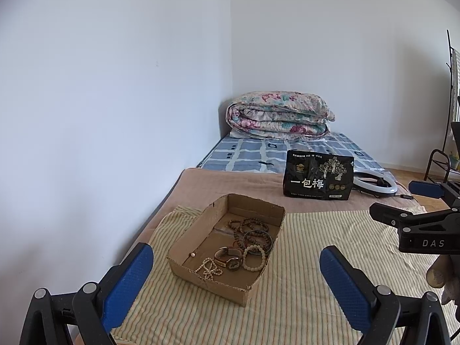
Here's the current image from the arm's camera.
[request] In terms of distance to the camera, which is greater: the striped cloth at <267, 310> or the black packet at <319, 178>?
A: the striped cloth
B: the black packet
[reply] B
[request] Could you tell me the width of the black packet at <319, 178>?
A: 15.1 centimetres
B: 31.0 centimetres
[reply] A
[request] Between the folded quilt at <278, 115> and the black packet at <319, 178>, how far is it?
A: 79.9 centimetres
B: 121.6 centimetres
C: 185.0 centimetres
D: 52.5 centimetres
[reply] A
